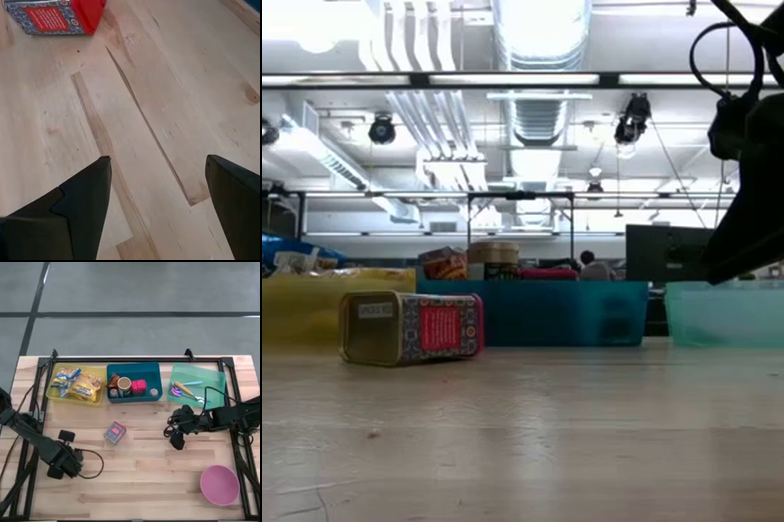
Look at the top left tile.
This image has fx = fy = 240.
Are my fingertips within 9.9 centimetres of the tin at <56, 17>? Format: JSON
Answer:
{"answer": false}
